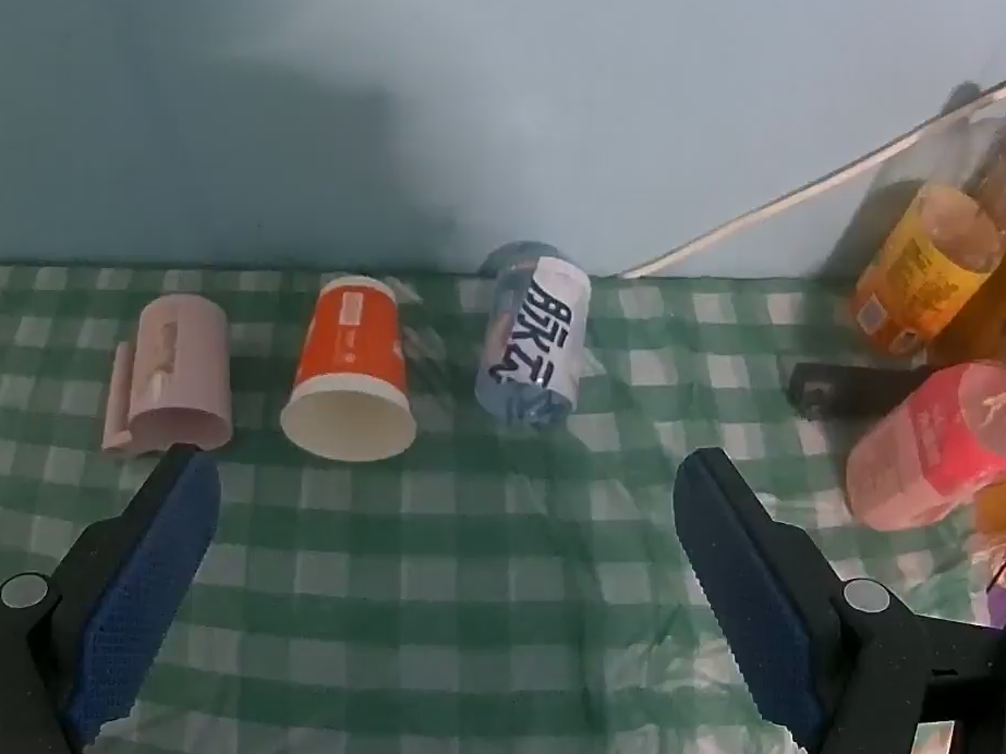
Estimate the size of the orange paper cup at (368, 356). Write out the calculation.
Actual size ~ 12.6 cm
Edges: (336, 459), (390, 289)
Size in pixels = sqrt((390 - 336)**2 + (459 - 289)**2) = 178 px
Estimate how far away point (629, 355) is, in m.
0.504
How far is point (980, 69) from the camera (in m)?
0.345
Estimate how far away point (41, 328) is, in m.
0.513
